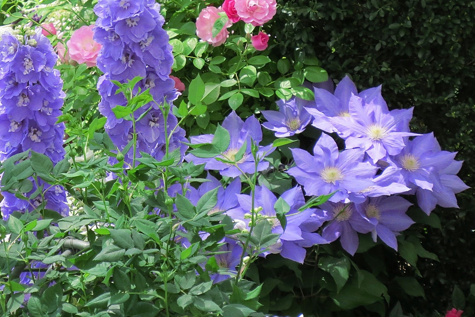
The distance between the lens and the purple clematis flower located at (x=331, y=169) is 1.35 m.
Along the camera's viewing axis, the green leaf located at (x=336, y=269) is 1.34 m out.
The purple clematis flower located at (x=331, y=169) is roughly 0.14 m across.
